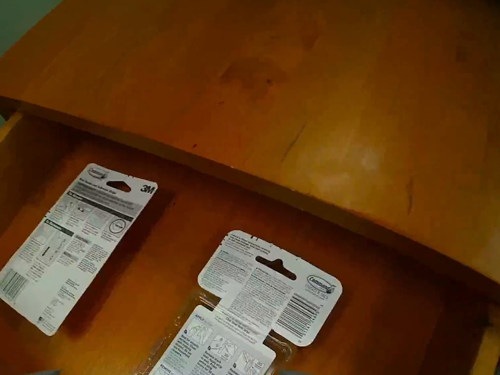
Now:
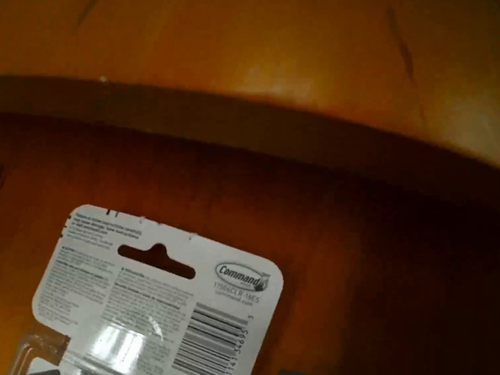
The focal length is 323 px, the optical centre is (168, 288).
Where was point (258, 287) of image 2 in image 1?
[328, 291]
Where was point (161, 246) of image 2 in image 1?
[280, 260]
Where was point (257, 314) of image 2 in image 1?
[325, 305]
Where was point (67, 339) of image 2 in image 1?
[219, 299]
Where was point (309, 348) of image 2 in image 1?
[348, 336]
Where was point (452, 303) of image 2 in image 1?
[438, 328]
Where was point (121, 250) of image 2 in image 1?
[257, 258]
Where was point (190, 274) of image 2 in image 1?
[293, 278]
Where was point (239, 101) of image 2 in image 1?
[343, 211]
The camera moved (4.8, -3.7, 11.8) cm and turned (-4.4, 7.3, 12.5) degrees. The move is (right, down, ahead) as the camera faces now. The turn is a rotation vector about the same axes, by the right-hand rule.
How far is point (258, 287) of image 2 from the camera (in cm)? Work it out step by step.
Same point in image 1: (328, 291)
Lens distortion: small
Without the rotation = (328, 291) rotated by (4.4, -7.3, -12.5) degrees = (275, 238)
Parallax in y = 238 - 287 = -49 px
Pixels from centre = 238 - 288 = -50 px
Depth = (focal length × move down - pixels from centre × move ahead) / parallax = (323 × (-3.7) - (-50) × 11.8) / (-49) = (-1195.1 - (-590)) / (-49) = -605.1 / (-49) = 12.3 cm
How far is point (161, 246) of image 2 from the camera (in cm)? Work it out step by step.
Same point in image 1: (280, 260)
Lens distortion: small
Without the rotation = (280, 260) rotated by (4.4, -7.3, -12.5) degrees = (226, 218)
Parallax in x = 226 - 161 = 65 px
Pixels from centre = 226 - 168 = 58 px
Depth = (focal length × move right - pixels from centre × move ahead) / parallax = (323 × 4.8 - 58 × 11.8) / 65 = (1550.4 - 684.4) / 65 = 866 / 65 = 13.3 cm
